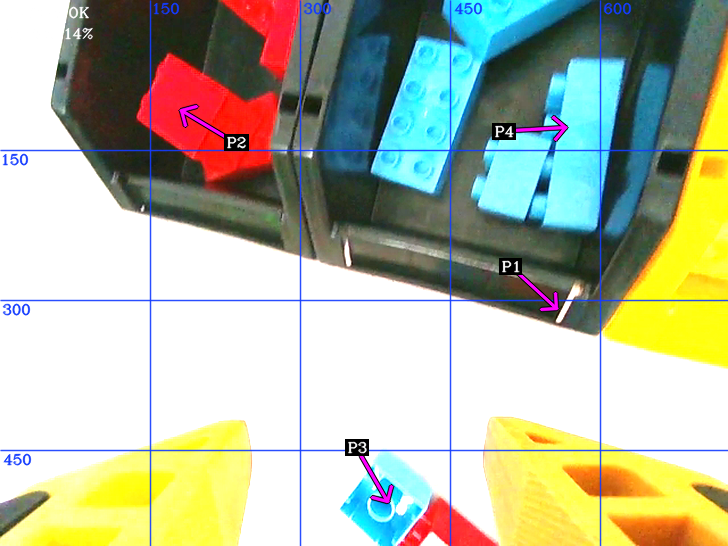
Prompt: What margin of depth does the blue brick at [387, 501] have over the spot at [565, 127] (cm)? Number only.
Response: 3.8

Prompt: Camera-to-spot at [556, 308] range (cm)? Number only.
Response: 16.8

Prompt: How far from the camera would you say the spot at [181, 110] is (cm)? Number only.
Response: 19.7

